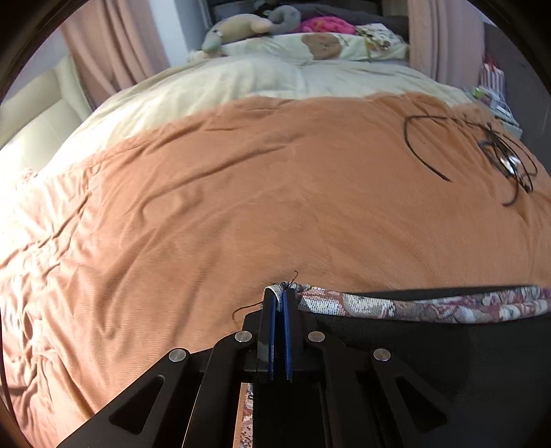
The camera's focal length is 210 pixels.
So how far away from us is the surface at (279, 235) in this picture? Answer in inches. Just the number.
6.9
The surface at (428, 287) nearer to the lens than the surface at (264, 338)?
No
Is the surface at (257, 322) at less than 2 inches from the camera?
No
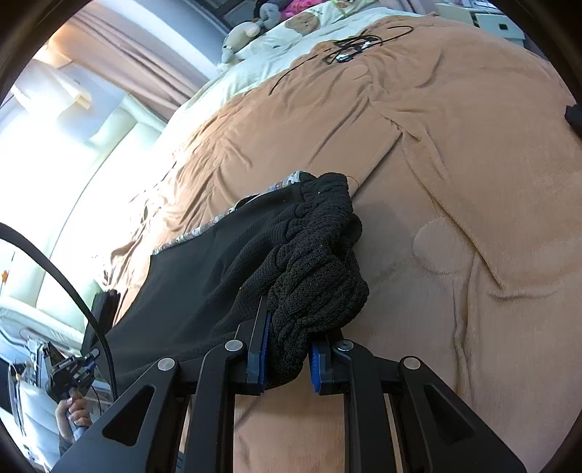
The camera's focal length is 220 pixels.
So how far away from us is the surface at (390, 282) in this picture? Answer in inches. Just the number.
6.3
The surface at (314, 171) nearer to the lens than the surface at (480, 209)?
No
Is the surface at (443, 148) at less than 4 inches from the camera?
No
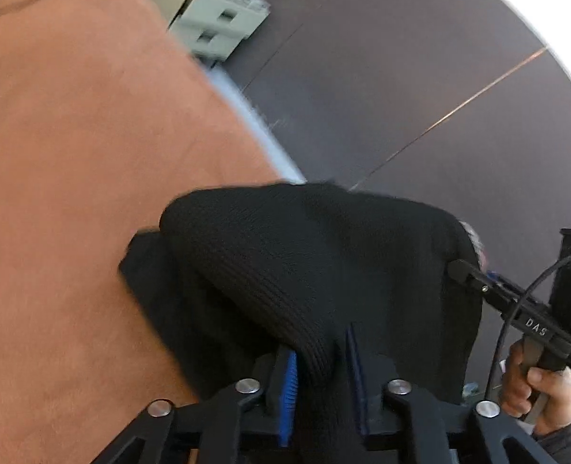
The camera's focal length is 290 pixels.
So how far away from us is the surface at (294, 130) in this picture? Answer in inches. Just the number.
45.9
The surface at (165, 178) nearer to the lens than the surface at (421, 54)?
Yes
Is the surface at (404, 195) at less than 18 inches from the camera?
No
